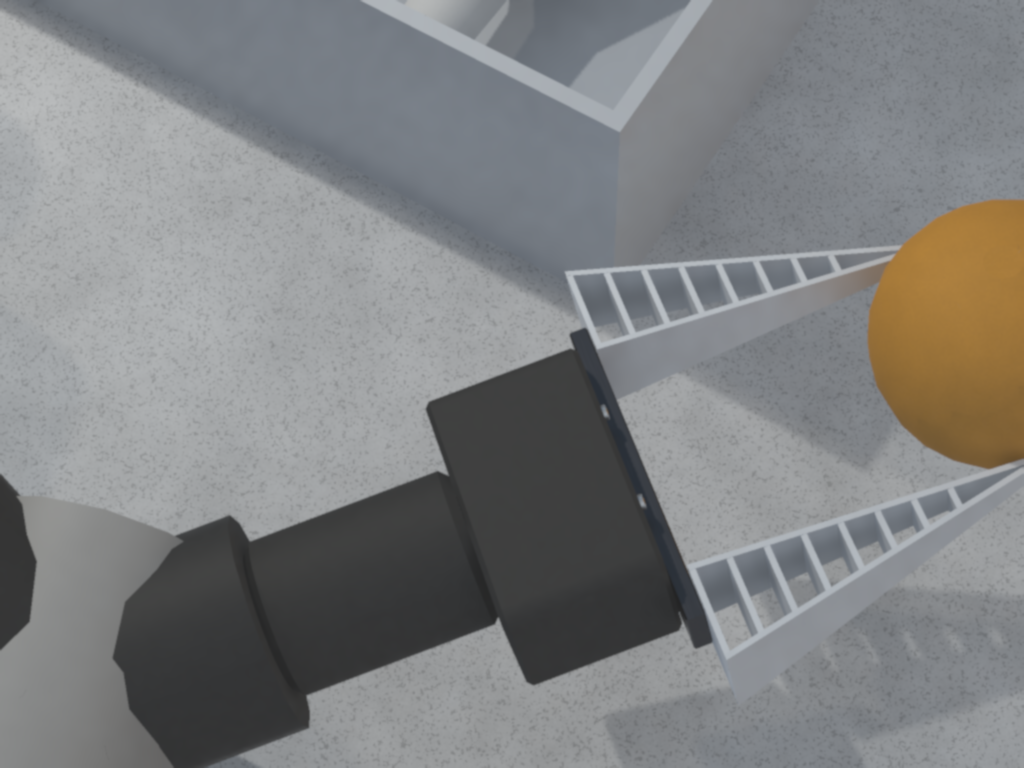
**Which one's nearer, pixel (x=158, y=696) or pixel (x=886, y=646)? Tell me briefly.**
The closer one is pixel (x=158, y=696).

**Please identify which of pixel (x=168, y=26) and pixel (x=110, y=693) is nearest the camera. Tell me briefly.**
Pixel (x=110, y=693).

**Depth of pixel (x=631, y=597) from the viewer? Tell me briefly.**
About 637 millimeters from the camera.

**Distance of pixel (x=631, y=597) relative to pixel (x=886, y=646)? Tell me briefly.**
The distance is about 163 millimeters.

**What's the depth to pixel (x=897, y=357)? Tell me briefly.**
Roughly 650 millimeters from the viewpoint.

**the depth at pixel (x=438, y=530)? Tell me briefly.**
It's 648 millimeters away.

